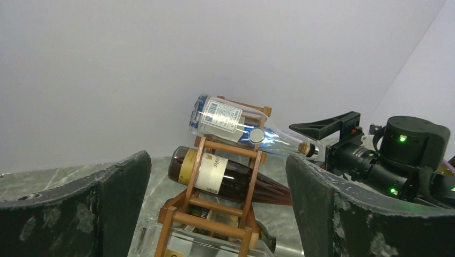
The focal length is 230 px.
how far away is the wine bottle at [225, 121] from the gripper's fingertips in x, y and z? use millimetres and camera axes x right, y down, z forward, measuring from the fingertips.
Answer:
(3, -33, 287)
